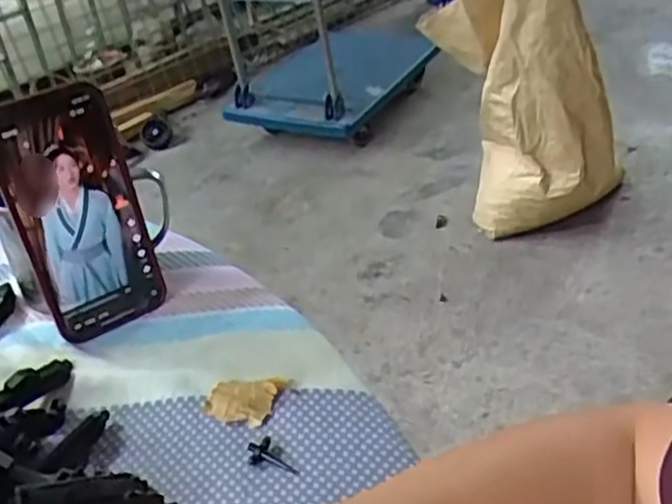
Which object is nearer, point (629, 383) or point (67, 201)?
point (67, 201)

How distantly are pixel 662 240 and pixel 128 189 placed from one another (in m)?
1.707

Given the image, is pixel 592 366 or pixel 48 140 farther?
pixel 592 366

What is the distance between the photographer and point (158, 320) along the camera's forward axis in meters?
0.516

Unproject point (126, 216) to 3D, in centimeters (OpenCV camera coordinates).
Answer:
(-13.9, -2.4, 50.0)

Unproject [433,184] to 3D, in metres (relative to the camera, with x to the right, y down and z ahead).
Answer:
(0.286, -0.200, 2.229)

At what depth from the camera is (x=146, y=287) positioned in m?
0.520

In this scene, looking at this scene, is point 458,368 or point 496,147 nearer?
point 458,368

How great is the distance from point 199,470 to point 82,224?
18.1 cm

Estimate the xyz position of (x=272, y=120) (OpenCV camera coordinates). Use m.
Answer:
(-0.220, -0.450, 2.584)

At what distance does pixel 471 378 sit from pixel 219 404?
3.935ft

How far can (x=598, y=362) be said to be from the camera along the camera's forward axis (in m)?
1.571

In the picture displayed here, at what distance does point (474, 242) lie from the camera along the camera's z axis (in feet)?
6.412

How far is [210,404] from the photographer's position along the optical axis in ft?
1.434

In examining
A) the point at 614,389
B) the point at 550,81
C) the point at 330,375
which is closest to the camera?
the point at 330,375

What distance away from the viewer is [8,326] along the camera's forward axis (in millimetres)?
528

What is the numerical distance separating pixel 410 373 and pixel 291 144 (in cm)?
108.3

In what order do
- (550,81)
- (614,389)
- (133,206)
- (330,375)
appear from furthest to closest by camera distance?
1. (550,81)
2. (614,389)
3. (133,206)
4. (330,375)

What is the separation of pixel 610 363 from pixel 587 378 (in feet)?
0.233

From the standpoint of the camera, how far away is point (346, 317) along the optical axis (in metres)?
1.746

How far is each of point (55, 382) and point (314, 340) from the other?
161 mm

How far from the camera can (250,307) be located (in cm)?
51.4

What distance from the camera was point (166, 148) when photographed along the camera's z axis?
2.700 m
